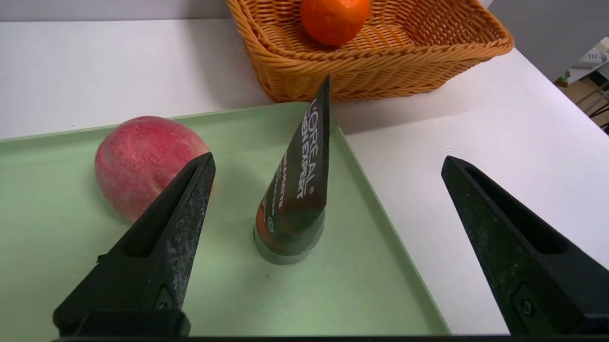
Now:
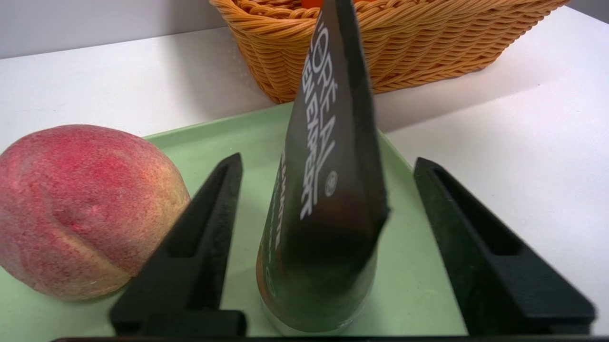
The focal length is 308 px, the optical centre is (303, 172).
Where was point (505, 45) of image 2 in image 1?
[446, 79]
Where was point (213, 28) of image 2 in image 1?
[222, 18]
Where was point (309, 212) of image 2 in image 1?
[301, 197]
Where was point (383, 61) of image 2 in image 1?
[354, 83]
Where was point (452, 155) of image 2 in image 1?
[390, 158]
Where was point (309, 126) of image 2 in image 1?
[303, 156]
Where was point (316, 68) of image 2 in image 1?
[310, 129]
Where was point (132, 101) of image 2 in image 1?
[157, 80]
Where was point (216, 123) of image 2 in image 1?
[228, 112]
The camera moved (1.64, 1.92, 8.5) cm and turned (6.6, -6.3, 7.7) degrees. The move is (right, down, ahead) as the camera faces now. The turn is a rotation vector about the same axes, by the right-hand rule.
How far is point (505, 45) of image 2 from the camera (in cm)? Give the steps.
Same point in image 1: (446, 79)
Lens distortion: small
With the camera's turn undone = (446, 79) rotated by (-6.6, 6.3, -7.7) degrees = (472, 92)
Parallax in y = 92 - 45 = 47 px
Pixels from centre = 92 - 172 = -80 px
Depth = (focal length * move down - pixels from centre * move ahead) / parallax = (308 * 1.92 - (-80) * 8.5) / 47 = (591.36 - (-680)) / 47 = 1271.36 / 47 = 27.1 cm
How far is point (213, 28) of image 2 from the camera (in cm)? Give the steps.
Same point in image 1: (222, 18)
Lens distortion: small
With the camera's turn undone = (222, 18) rotated by (-6.6, 6.3, -7.7) degrees = (244, 72)
Parallax in y = 72 - 28 = 44 px
Pixels from centre = 72 - 172 = -100 px
Depth = (focal length * move down - pixels from centre * move ahead) / parallax = (308 * 1.92 - (-100) * 8.5) / 44 = (591.36 - (-850)) / 44 = 1441.36 / 44 = 32.8 cm
